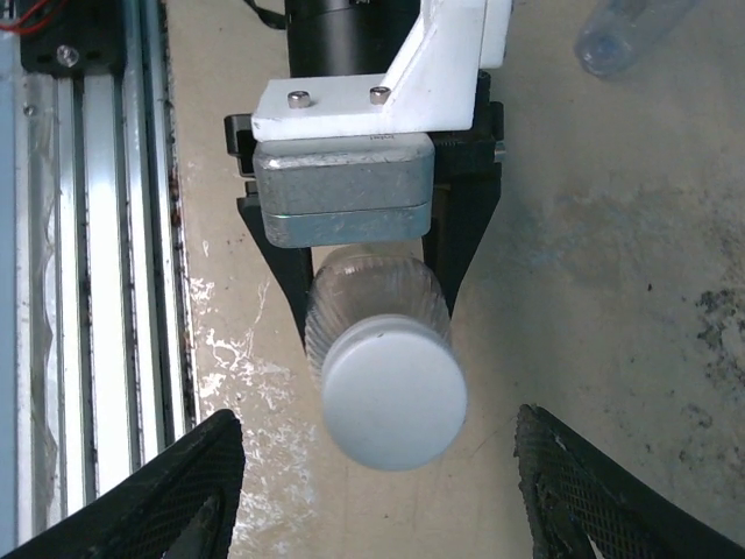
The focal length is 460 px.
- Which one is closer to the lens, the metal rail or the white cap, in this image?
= white cap
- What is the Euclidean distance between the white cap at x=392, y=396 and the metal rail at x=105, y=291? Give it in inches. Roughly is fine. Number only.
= 11
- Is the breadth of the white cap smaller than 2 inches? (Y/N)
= Y
